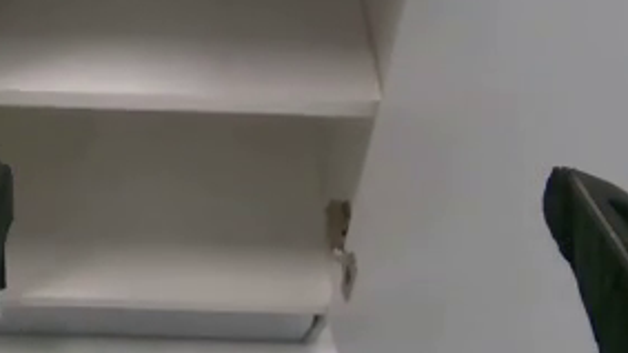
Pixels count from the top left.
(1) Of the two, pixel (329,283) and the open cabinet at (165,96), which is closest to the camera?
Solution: the open cabinet at (165,96)
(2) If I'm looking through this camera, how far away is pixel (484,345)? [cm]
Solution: 45.1 cm
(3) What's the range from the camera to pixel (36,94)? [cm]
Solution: 56.8 cm
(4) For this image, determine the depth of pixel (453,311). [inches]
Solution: 19.3 in
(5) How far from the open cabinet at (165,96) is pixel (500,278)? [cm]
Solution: 29.9 cm
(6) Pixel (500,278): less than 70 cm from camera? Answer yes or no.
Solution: yes
